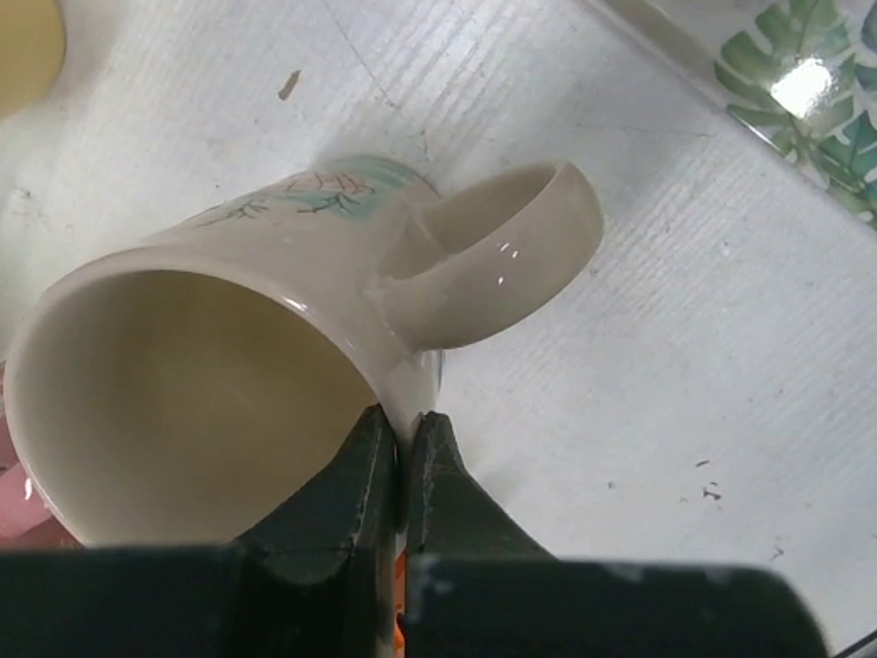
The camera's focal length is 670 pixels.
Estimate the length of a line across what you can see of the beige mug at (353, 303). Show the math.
True size ≈ 13.6 cm
Opposite edges: (25, 468), (589, 186)
Size in the image = √((589 - 25)² + (468 - 186)²) = 631 px
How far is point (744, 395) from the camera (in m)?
0.264
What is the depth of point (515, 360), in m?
0.272
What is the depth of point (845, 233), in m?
0.234
